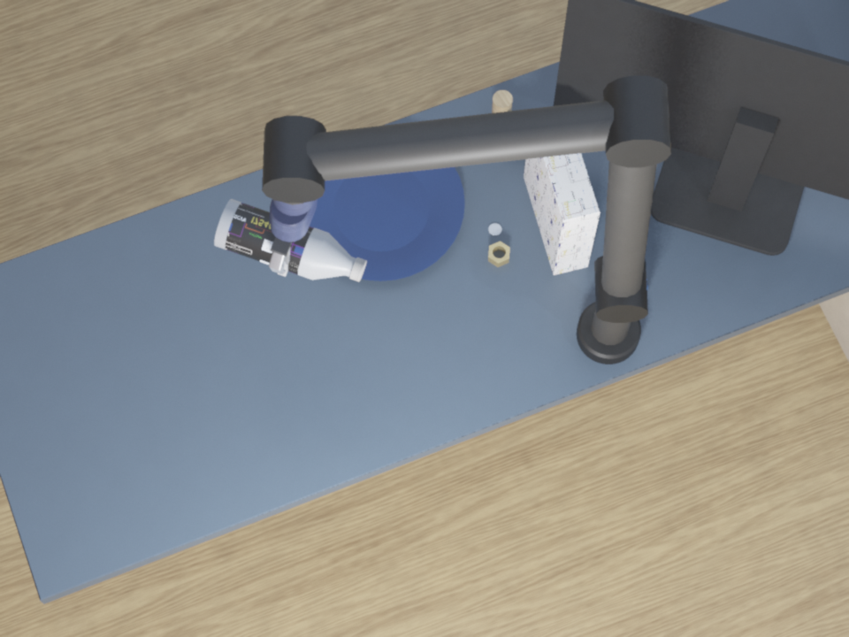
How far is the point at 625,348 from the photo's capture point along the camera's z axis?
8.278 ft

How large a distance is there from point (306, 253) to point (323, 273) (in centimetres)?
3.7

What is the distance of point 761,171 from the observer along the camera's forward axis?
8.338 ft

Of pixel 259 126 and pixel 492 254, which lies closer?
pixel 492 254

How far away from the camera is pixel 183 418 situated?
8.289 feet

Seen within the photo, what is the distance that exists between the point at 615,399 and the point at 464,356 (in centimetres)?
91.4

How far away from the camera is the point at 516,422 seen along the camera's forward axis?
11.120 ft

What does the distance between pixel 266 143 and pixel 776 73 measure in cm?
74.0

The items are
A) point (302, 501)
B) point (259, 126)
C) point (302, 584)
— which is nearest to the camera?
point (302, 501)

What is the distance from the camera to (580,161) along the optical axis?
7.995ft

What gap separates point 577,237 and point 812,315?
1.143 m

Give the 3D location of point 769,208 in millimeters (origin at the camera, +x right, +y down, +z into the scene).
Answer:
(536, -171, 2627)

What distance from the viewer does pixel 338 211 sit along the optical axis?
2.636 m

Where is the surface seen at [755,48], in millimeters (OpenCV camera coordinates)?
(438, -357, 2236)

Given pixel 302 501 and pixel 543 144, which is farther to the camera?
pixel 302 501

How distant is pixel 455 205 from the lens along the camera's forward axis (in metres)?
2.626

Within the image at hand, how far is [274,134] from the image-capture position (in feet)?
6.413
